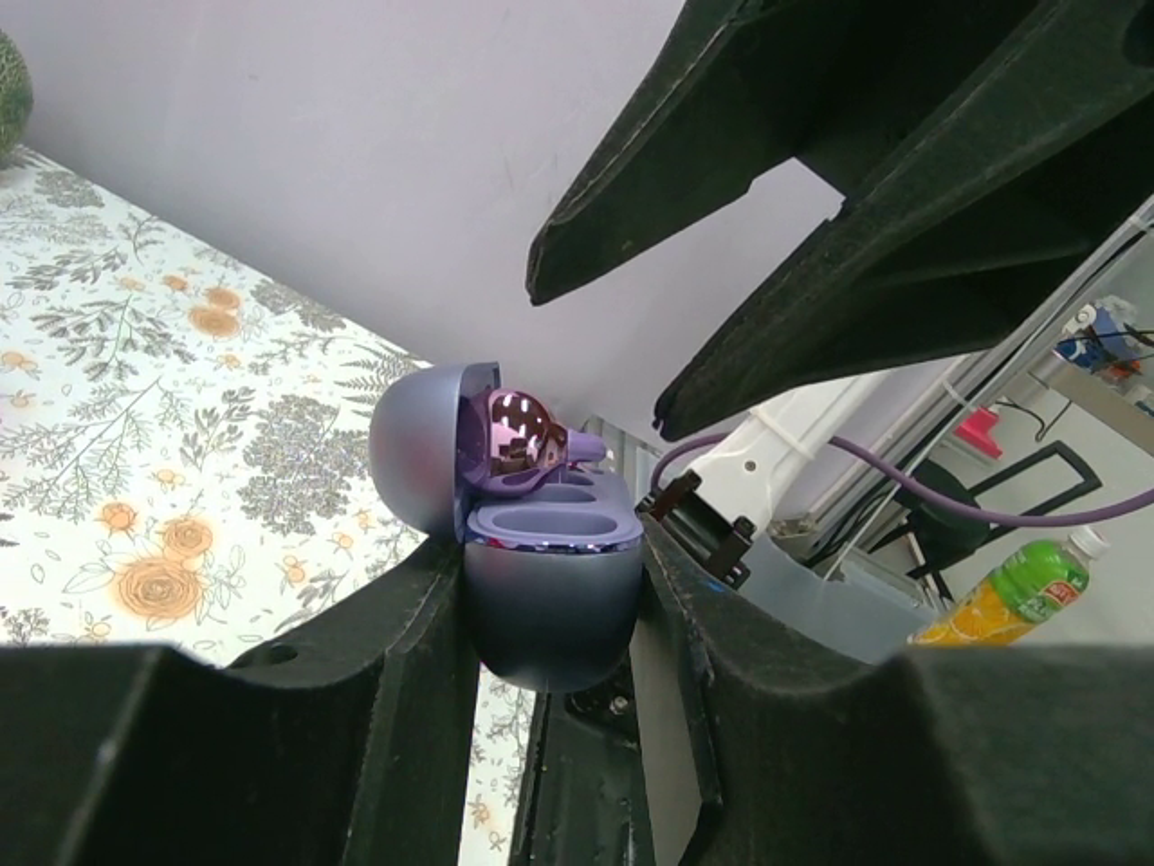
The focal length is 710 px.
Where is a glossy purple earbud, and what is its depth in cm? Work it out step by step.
Position in the image: (511, 442)
Edge pixels: (531, 396), (531, 491)
Size in the image = 491 - 396 = 95 px
Physical size ≈ 1.5 cm
Depth = focal length × physical size / size in the image = 710 × 1.5 / 95 = 11.2 cm
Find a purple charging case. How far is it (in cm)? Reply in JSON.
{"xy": [550, 554], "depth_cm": 9.8}
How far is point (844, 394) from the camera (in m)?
0.449
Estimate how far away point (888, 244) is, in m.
0.100
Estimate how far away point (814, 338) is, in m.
0.116
